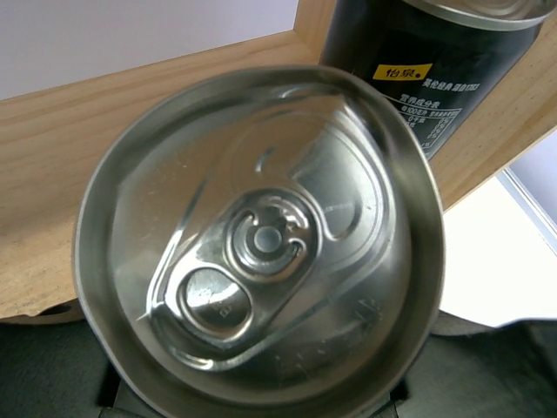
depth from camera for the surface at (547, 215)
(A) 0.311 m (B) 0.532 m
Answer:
B
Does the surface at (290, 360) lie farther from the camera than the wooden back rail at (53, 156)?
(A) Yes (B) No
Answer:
B
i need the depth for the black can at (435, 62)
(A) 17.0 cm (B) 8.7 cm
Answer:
B
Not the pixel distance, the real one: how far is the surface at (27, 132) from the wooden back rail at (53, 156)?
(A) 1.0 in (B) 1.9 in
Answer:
A
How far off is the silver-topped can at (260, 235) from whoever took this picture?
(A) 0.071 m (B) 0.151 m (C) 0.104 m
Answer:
A
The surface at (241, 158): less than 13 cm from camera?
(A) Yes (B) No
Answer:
A
